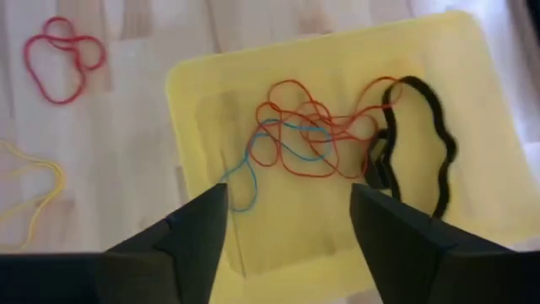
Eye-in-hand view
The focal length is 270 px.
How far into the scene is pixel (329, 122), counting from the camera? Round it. 10 inches.
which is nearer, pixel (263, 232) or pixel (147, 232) Pixel (147, 232).
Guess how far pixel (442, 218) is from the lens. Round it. 10 inches.
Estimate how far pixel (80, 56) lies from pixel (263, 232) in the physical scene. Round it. 9 inches.
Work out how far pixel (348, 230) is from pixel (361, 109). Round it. 5 inches.
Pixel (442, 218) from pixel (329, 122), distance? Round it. 6 inches.
